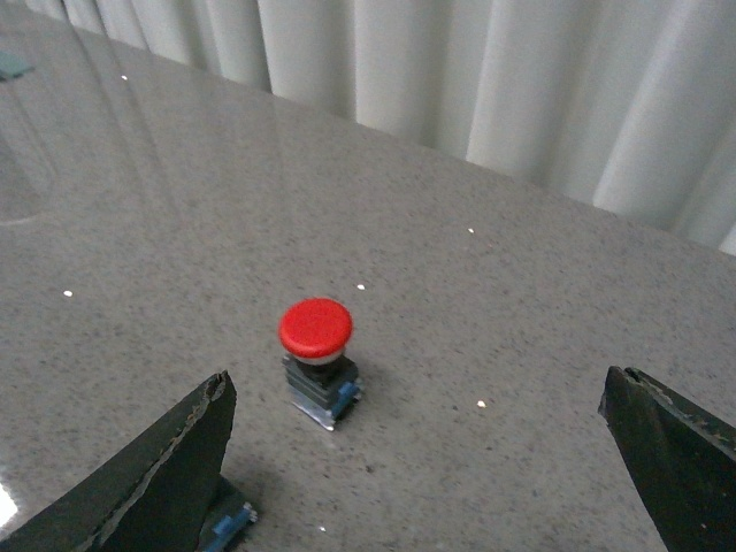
Query: Determine the axial distance between the fingertips and the red button near (314, 329).
Options: 109 mm | 35 mm | 62 mm
Result: 109 mm
Query: Check whether the end effector's approach axis comes within 36 mm of the red button near (314, 329).
Options: No | Yes
Result: No
